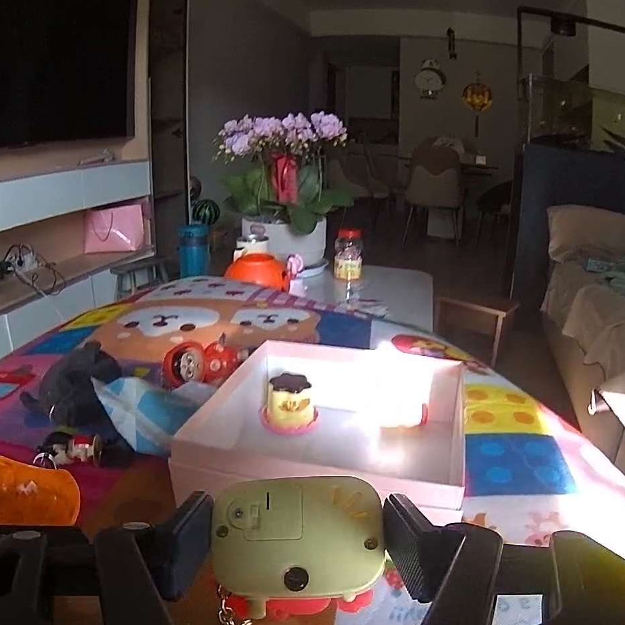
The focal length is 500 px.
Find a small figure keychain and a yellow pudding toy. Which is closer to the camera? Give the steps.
Small figure keychain: at (73, 449), depth ≈ 39.5 cm
Yellow pudding toy: at (288, 402), depth ≈ 46.0 cm
Depths: 39.5 < 46.0
Closer: small figure keychain
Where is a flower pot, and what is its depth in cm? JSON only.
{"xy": [284, 228], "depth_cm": 132.7}
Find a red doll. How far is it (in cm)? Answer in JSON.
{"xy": [200, 362], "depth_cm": 52.4}
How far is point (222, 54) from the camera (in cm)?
314.4
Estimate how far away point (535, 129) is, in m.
2.028
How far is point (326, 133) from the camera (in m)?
1.257
